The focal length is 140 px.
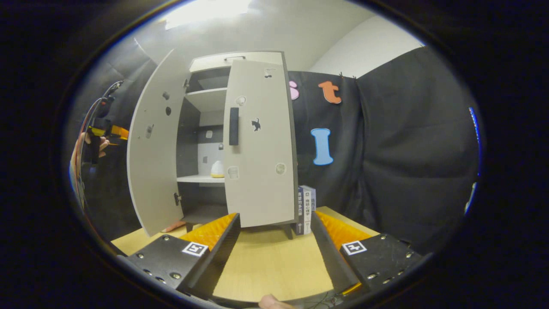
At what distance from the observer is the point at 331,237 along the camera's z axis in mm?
87

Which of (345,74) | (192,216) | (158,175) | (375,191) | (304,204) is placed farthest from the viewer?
(345,74)

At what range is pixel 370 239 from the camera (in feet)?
0.208

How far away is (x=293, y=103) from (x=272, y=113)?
0.621m

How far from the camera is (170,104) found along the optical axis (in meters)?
0.376

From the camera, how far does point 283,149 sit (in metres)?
0.517

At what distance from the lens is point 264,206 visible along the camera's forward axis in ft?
1.566

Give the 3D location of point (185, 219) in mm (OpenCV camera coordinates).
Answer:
(-365, 290, 424)

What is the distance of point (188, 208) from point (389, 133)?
1376 millimetres

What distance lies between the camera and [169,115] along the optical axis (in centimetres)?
38.5

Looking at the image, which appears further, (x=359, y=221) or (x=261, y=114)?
(x=359, y=221)

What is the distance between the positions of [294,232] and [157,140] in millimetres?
749

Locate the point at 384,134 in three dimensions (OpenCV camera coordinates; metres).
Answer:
(0.859, -0.205, 0.812)

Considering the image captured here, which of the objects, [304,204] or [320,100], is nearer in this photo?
[304,204]

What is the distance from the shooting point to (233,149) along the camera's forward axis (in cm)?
45.8

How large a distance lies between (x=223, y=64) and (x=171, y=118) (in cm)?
41.1

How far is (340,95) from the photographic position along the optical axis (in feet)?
3.400

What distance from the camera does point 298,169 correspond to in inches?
39.80

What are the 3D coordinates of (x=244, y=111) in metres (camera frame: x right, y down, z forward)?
(-0.112, -0.195, 0.479)

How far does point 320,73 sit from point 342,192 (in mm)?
1281

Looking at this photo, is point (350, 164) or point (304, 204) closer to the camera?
point (304, 204)

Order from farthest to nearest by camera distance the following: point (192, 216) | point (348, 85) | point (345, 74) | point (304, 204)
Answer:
point (345, 74), point (348, 85), point (304, 204), point (192, 216)

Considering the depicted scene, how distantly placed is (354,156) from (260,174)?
905 millimetres
